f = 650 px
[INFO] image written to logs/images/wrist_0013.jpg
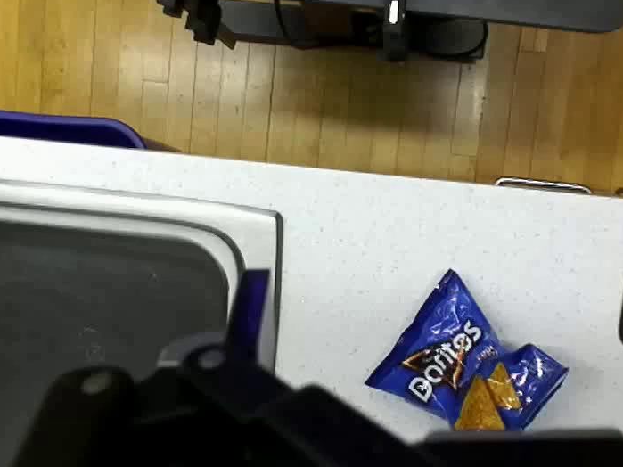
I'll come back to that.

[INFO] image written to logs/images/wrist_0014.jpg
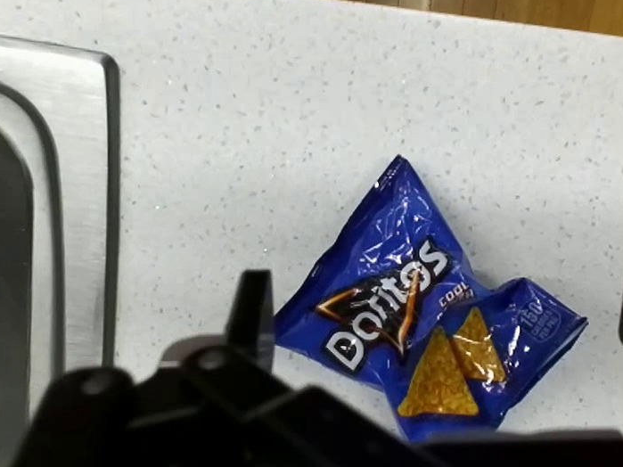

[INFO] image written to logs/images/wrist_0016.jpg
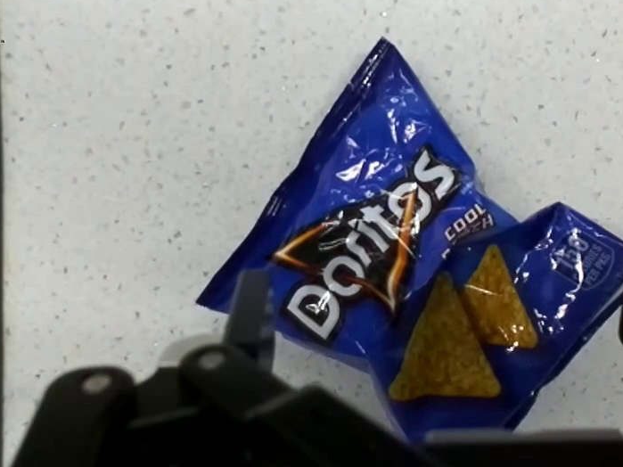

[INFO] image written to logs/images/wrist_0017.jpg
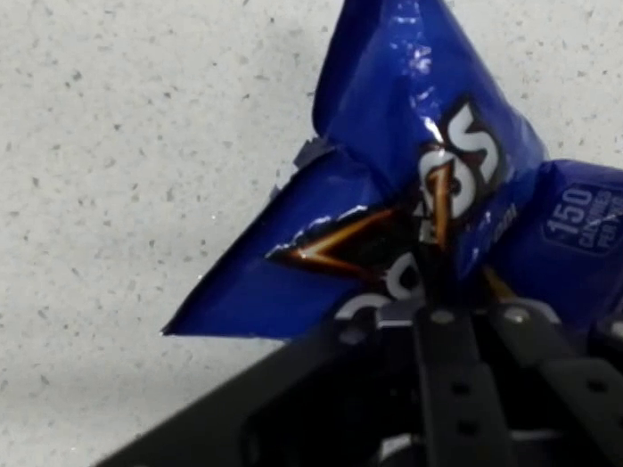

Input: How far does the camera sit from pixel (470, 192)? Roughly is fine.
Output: 15 cm
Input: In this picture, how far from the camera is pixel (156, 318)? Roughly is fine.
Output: 26 cm
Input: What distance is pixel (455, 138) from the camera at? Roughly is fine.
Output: 14 cm
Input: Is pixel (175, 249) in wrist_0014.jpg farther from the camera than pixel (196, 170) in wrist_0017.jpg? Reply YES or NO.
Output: YES
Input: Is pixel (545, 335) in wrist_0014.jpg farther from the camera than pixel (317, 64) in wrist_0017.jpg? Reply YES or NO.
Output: YES
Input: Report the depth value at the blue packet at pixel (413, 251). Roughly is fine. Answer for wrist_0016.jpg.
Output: 24 cm
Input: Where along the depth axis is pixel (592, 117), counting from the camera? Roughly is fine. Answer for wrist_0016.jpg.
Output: 28 cm
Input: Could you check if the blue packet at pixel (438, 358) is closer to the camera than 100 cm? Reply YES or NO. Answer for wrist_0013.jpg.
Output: YES
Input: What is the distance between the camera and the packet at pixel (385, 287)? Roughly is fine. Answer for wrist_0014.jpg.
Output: 34 cm
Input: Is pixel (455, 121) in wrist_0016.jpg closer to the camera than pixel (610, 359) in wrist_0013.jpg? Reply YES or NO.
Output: YES
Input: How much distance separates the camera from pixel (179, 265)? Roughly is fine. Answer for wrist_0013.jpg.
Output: 75 cm
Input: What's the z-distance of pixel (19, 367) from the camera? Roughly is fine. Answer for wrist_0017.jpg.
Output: 26 cm
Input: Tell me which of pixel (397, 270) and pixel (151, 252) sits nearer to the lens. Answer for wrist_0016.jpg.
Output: pixel (397, 270)
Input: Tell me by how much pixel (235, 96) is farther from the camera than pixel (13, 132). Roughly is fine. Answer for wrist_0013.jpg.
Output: 46 cm
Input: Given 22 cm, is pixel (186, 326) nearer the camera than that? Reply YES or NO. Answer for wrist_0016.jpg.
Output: NO
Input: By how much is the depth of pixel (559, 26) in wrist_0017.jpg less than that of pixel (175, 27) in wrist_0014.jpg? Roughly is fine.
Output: 11 cm
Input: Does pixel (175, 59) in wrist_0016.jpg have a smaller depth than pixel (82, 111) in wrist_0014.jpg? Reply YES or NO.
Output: YES
